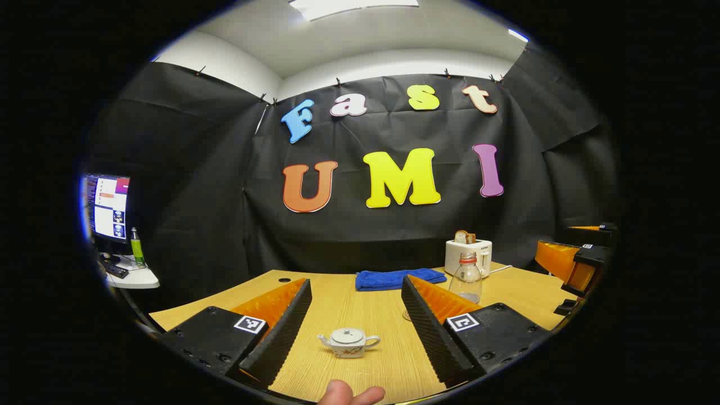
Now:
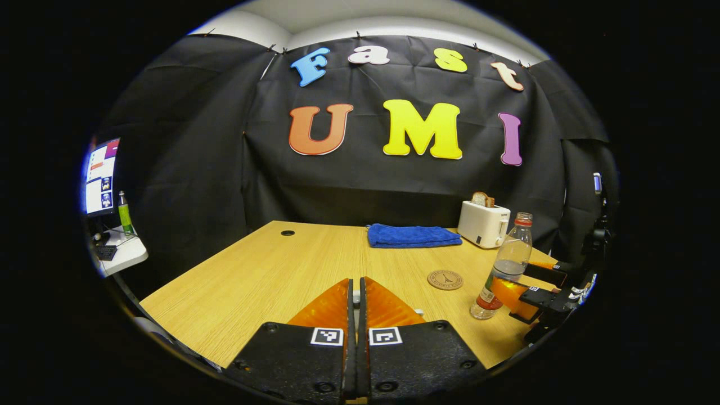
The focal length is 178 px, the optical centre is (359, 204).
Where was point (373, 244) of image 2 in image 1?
[358, 288]
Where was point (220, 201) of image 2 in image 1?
[224, 250]
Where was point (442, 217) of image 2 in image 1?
[428, 258]
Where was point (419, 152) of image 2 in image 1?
[399, 201]
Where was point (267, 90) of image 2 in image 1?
[261, 147]
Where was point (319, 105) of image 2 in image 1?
[308, 163]
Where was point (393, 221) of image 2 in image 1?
[382, 268]
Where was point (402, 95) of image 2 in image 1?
[380, 146]
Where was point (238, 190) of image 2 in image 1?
[240, 241]
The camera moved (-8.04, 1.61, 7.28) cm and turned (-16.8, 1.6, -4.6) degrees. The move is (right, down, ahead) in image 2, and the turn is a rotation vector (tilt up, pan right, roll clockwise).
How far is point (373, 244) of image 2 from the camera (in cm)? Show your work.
Same point in image 1: (358, 288)
Lens distortion: too large to triangulate
Depth ~ 54.2 cm
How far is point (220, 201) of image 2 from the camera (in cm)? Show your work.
Same point in image 1: (224, 250)
Lens distortion: too large to triangulate
Depth ~ 63.6 cm
